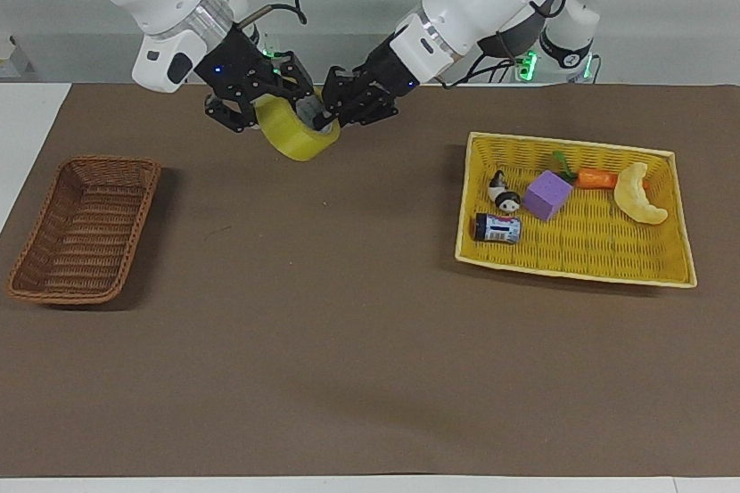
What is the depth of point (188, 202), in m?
1.050
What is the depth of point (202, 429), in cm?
81.2
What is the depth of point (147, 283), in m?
0.949
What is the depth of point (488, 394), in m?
0.847
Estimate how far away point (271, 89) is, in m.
0.684
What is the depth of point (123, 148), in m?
1.134
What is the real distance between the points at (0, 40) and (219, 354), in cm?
164.4
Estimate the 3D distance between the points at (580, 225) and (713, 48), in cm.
140.7
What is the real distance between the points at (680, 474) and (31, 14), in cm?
214.6
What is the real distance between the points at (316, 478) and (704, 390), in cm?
61.1
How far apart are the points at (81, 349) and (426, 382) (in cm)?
55.6
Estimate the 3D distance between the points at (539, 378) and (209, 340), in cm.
53.3
